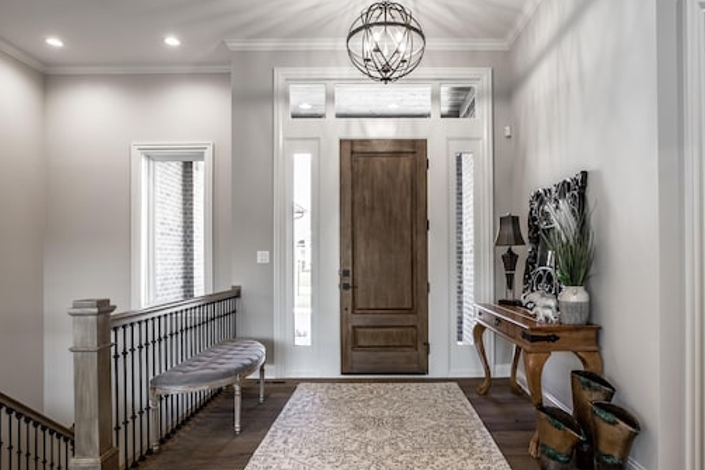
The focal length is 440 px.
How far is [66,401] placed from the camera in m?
4.74

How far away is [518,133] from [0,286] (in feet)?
16.6

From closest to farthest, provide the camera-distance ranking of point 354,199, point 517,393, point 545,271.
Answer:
1. point 545,271
2. point 517,393
3. point 354,199

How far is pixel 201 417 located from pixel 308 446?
1.04m

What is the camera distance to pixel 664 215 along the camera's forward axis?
1.91m

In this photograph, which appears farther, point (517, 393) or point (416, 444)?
point (517, 393)

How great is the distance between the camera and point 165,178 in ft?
16.6

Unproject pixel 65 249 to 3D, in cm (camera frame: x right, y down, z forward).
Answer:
(-306, 16, 490)

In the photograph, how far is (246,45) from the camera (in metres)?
4.38

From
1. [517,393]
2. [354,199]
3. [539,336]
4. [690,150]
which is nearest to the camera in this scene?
[690,150]

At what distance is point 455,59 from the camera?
429cm

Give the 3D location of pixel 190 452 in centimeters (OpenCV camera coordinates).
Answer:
(-96, 131, 261)

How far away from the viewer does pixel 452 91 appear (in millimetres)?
4333

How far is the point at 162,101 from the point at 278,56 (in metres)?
1.47

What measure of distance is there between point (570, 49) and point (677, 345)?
195 cm

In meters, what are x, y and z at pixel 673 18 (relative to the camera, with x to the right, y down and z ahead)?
(1.46, -0.98, 1.95)

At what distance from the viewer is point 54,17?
4020 mm

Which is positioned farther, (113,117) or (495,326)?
(113,117)

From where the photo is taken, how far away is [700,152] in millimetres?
1906

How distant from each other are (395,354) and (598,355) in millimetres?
2075

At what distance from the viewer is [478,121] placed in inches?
167

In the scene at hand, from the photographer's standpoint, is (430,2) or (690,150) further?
(430,2)

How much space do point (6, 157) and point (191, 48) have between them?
2066mm
